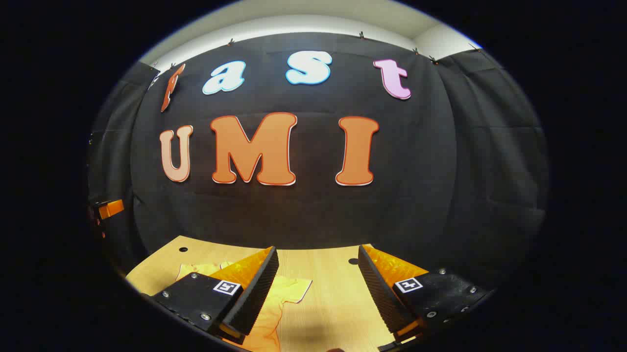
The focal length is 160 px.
Q1. how far apart the surface at <316, 73> and the table at <328, 297>
In millimetres, please.
A1. 942 mm

Q2. Find the distance between the table at <328, 297> and the camera. In millimetres, please.
A2. 358 mm

Q3. For this image, determine the depth of the surface at <439, 187>. In millimetres, please.
A3. 501 mm

